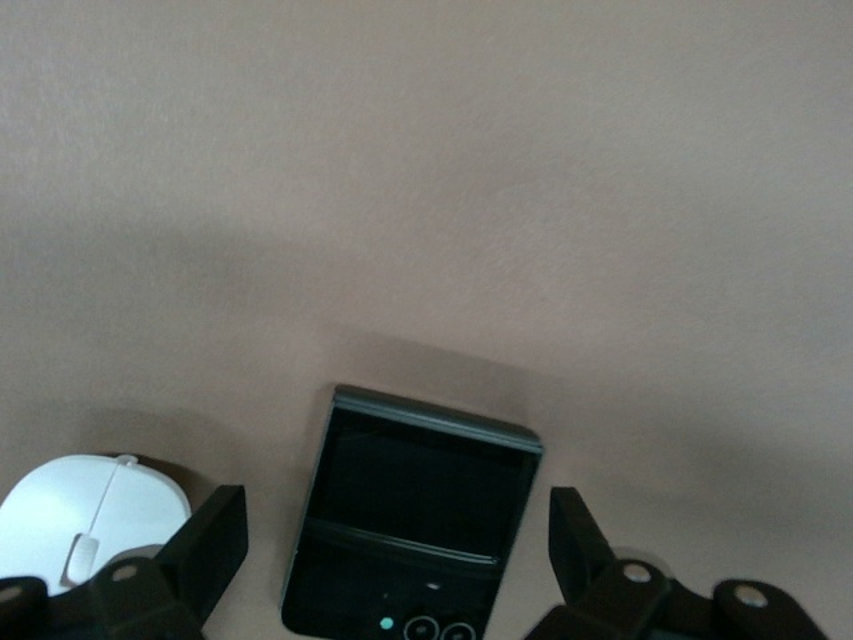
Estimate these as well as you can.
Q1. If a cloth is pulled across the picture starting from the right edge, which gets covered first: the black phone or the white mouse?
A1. the black phone

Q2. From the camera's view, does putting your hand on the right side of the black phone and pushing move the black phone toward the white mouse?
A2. yes

